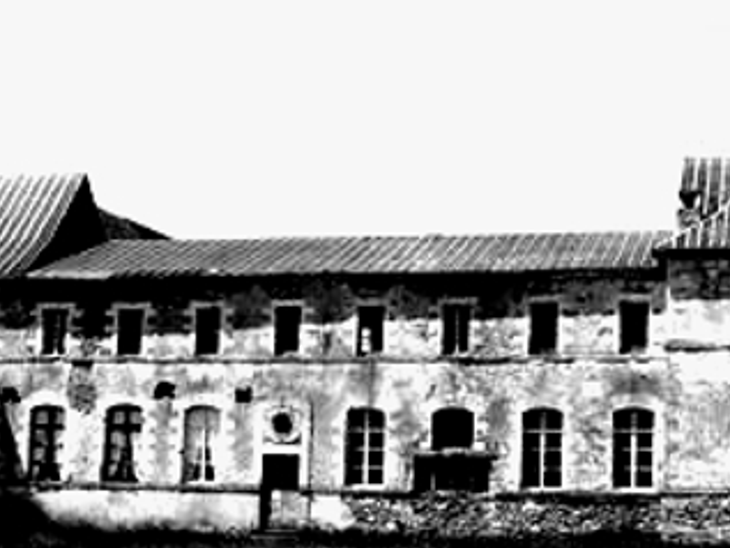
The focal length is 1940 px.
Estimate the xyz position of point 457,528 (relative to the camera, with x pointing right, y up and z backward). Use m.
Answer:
(1.78, -4.90, -37.35)

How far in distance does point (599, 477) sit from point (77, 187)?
14.2m

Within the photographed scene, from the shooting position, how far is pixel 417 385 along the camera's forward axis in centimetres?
3815

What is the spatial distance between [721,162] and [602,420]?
6.81 metres

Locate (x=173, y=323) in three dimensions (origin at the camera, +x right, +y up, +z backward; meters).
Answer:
(-3.89, -1.01, -39.66)

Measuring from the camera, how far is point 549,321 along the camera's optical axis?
3779 centimetres

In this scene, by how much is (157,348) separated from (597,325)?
9061 mm

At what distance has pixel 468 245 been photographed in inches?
1564

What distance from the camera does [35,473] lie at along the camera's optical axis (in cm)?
3985

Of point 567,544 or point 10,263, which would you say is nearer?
point 567,544

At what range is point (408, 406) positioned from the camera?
3813 cm

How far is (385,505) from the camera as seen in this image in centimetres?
3787

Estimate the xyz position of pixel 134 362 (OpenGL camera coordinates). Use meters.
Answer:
(-4.68, -1.80, -39.70)

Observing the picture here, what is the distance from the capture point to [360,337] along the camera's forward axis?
38742 mm

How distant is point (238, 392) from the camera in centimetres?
3904

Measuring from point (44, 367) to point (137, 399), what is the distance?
2.10 m

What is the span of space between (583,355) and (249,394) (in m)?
6.81

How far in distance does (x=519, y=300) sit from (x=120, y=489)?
29.2 feet

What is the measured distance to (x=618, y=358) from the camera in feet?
121
